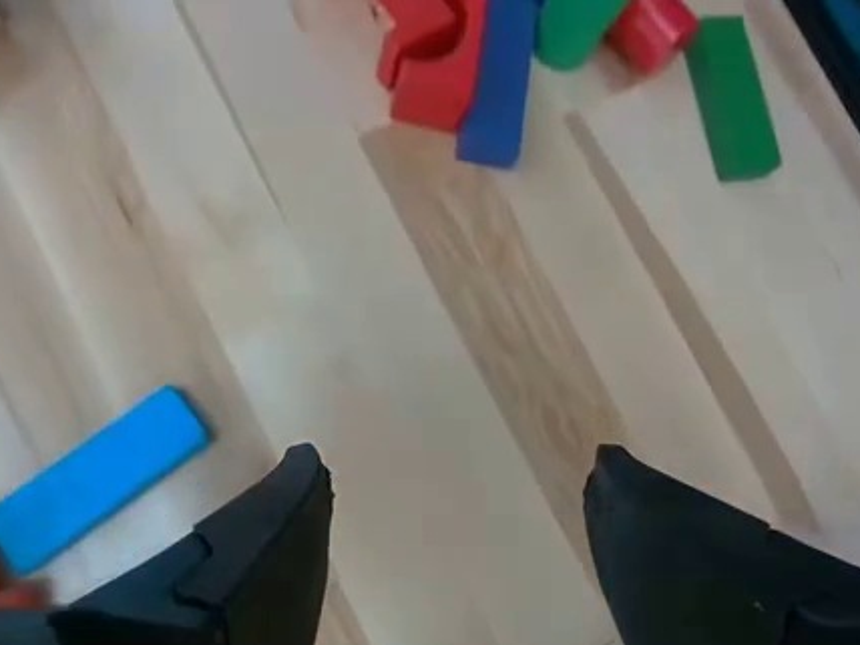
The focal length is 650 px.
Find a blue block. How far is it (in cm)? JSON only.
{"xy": [65, 501], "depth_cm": 21.6}
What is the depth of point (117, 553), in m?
0.230
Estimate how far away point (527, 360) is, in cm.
26.8
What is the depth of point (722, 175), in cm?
29.4
